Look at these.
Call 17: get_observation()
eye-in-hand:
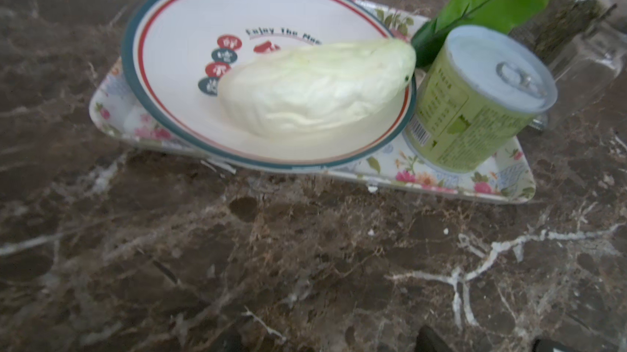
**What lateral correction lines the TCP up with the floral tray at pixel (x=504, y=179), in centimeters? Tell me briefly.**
About 14.6 centimeters to the right, I think.

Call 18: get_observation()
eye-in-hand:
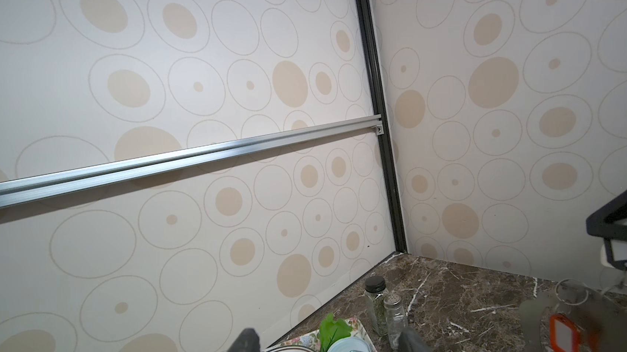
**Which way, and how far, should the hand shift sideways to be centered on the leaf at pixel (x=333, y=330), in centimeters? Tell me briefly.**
Maybe 1.7 centimeters to the right.

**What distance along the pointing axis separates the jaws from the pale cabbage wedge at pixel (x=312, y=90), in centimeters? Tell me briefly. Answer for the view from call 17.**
Roughly 8.7 centimeters ahead of the tips.

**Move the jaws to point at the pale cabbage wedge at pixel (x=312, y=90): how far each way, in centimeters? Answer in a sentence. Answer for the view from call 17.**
Correction is 0.6 centimeters to the left and 7.7 centimeters up.

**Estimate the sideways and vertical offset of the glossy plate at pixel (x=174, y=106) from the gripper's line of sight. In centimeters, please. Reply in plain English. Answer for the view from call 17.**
8.7 centimeters to the left and 6.9 centimeters up in the gripper's own frame.

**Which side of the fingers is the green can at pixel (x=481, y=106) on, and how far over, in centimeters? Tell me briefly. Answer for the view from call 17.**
Best guess: 9.2 centimeters to the right.

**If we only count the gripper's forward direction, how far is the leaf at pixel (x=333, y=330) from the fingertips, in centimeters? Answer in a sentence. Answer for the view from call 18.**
It's 23.5 centimeters.

